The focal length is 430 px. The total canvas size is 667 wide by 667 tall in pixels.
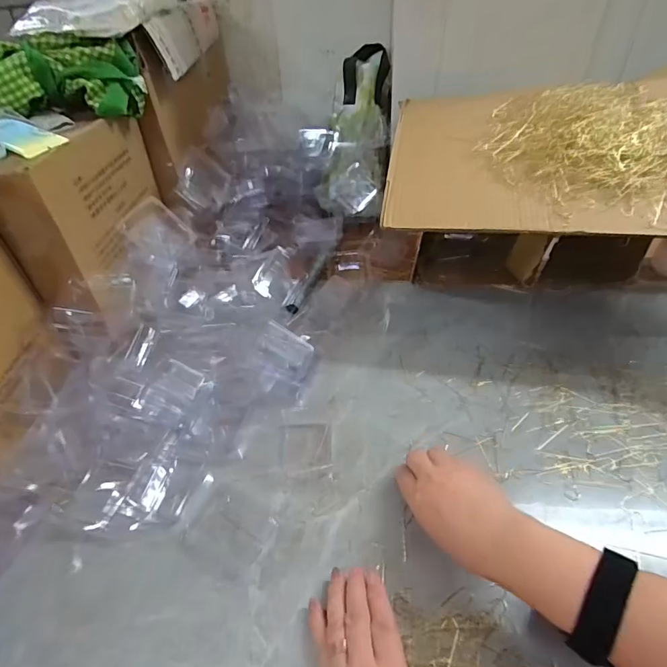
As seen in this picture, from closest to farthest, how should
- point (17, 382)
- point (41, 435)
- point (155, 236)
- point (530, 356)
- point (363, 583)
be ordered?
point (363, 583) < point (41, 435) < point (17, 382) < point (530, 356) < point (155, 236)

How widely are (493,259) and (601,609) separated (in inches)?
25.15

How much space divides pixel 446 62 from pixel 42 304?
76.3 centimetres

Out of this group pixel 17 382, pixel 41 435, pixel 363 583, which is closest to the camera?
pixel 363 583

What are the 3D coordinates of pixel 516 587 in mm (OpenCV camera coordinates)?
(131, 182, 307)

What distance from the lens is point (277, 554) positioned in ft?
1.33

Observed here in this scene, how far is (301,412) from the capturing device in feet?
1.74

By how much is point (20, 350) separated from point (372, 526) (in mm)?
462

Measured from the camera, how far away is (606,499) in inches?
17.20

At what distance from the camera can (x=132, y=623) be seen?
1.236 feet

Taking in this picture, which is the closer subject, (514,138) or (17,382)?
(17,382)

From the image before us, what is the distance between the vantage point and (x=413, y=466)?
1.356 feet

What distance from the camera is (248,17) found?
87.7 centimetres

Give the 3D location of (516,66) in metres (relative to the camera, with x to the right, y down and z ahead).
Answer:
(0.316, -0.463, 0.743)

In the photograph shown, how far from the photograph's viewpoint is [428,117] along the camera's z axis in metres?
0.67

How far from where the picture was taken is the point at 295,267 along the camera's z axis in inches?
29.76

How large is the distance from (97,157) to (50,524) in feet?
1.48

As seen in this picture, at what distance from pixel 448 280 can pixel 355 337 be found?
23.6 centimetres

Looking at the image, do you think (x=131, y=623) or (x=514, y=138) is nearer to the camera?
(x=131, y=623)

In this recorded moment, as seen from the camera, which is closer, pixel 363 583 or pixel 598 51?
pixel 363 583

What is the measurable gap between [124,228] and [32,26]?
0.27 m

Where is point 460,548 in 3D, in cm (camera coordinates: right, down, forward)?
(10.1, 17.1, 34.0)

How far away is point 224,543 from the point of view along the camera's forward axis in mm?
418
